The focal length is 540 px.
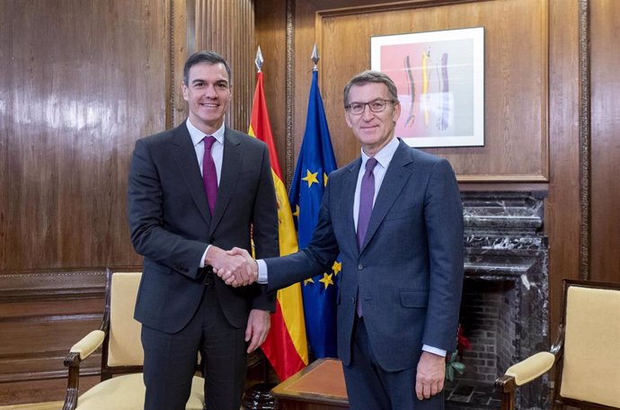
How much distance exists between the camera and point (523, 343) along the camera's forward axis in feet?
11.0

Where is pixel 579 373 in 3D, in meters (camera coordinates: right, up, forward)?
(1.10, -0.69, 2.23)

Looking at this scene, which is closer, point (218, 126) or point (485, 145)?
point (218, 126)

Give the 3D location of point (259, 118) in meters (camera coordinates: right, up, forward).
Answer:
(-0.34, 0.58, 3.63)

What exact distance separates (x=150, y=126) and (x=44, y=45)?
785 mm

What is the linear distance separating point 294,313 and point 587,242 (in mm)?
1891

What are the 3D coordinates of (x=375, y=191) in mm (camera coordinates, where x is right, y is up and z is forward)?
(190, 41, 1586)

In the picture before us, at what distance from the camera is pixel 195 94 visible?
5.71 feet

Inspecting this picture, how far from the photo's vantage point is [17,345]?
3.27 meters

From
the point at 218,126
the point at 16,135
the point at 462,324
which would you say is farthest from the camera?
the point at 462,324

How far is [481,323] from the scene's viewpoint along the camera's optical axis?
3879mm

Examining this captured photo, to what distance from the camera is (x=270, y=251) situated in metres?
1.85

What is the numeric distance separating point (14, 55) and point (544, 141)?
333cm

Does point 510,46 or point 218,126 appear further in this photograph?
point 510,46

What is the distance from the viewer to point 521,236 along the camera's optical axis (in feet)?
11.2

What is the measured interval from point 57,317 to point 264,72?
220cm

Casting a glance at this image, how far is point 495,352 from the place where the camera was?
12.6ft

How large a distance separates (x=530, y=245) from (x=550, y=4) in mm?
1546

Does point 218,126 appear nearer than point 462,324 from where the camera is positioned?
Yes

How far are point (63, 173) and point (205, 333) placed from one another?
2.13 m

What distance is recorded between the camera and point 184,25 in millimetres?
3438

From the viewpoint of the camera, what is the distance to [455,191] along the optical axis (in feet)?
4.93

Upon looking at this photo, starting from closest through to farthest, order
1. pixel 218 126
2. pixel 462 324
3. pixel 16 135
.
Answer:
pixel 218 126
pixel 16 135
pixel 462 324
